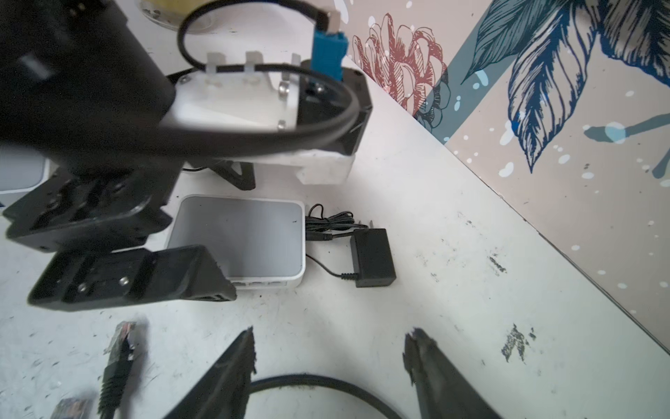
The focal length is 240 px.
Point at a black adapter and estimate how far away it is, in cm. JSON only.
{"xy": [371, 249], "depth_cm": 22.9}
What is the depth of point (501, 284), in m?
0.300
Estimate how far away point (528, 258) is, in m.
0.347
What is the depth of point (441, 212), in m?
0.338
